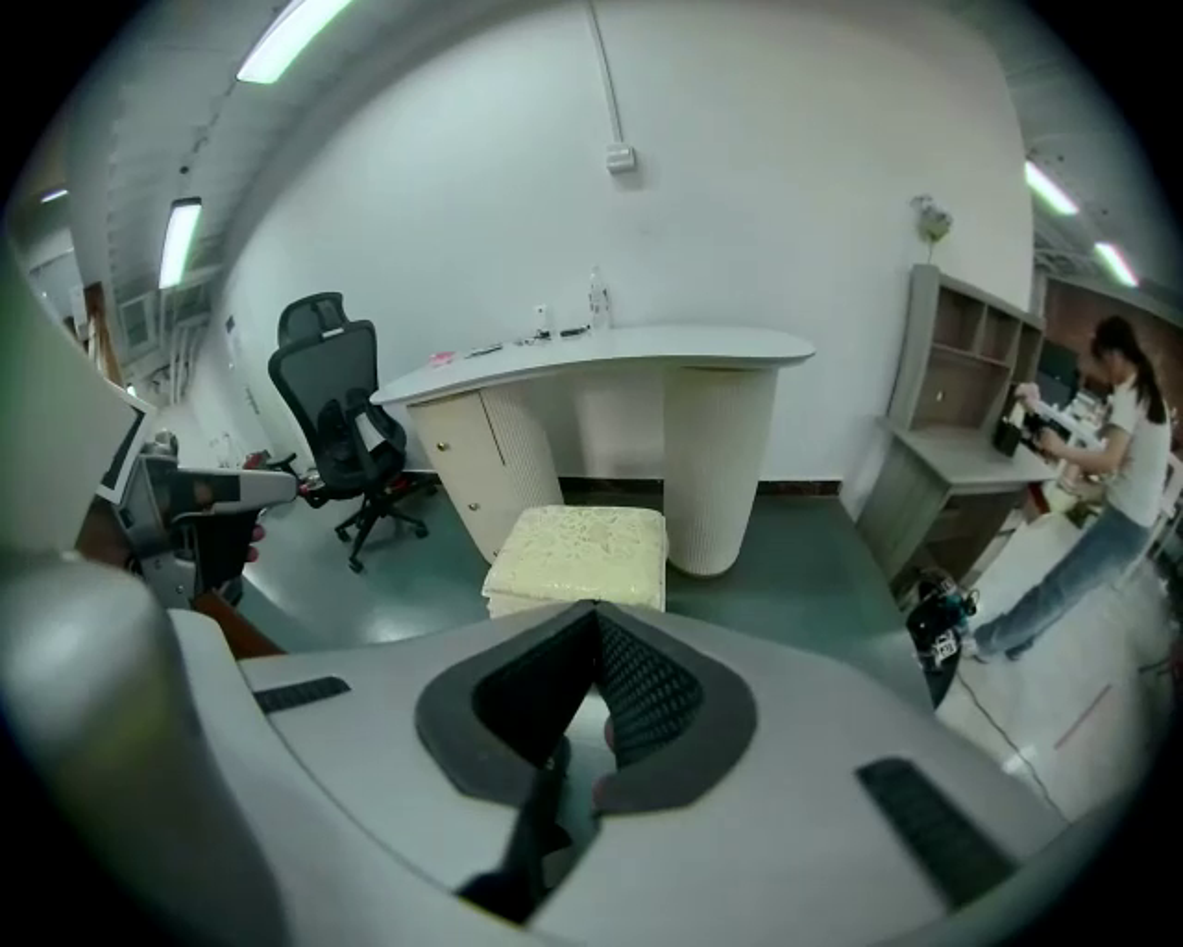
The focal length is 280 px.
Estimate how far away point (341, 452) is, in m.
0.91
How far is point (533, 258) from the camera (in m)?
0.85
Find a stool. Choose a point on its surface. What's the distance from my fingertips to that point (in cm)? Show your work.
Where the fingertips would meet: at (577, 599), depth ≈ 10.7 cm
Stool: at (561, 553), depth ≈ 55.9 cm
Forward = object depth - fingertip depth = 55.9 - 10.7 = 45.2 cm
Right of the fingertips ≈ -6.3 cm
Down from the fingertips ≈ 12.4 cm
Total distance = √(forward² + right² + down²) = √(45.2² + (-6.3)² + 12.4²) = 47.3 cm
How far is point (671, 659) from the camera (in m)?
0.07
